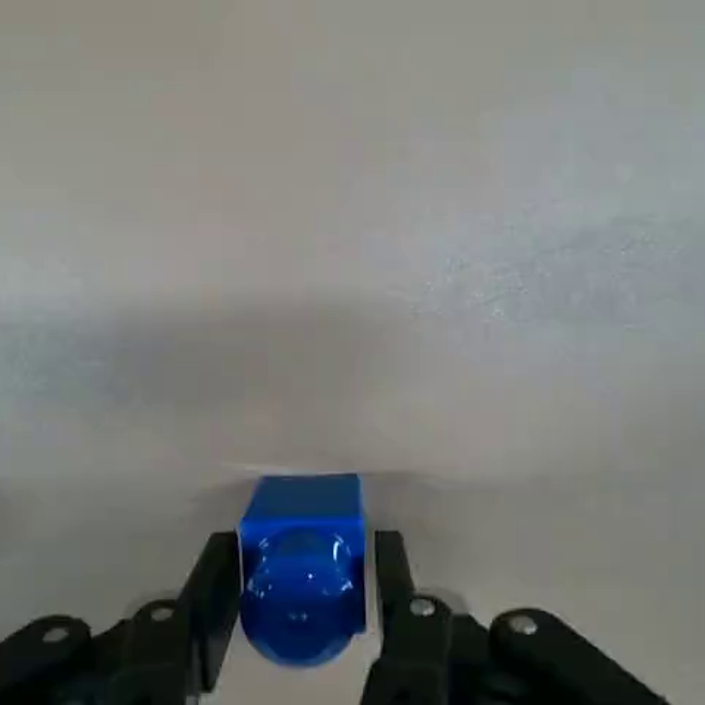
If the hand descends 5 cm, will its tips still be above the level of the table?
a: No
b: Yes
a

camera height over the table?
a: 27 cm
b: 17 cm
b

